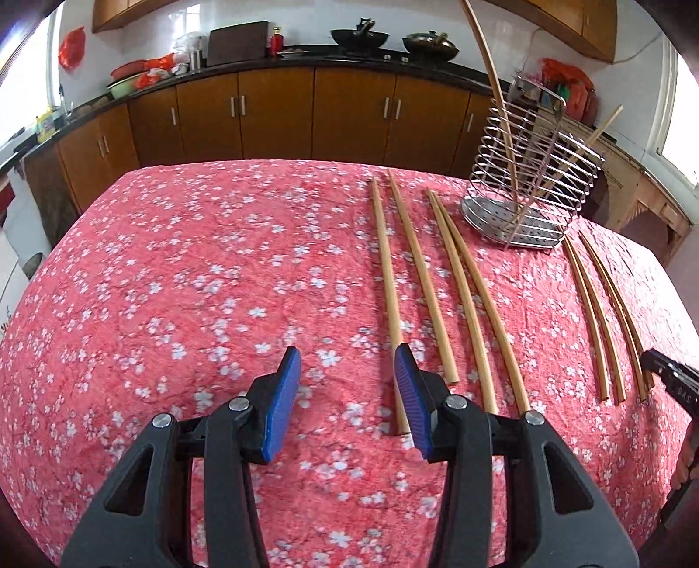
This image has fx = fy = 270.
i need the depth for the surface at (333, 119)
113.1 centimeters
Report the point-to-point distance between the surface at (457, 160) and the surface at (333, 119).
68.8 centimeters
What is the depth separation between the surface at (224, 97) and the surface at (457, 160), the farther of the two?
26.2 centimeters
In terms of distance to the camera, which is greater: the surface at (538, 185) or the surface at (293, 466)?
the surface at (538, 185)
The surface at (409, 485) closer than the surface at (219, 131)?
yep
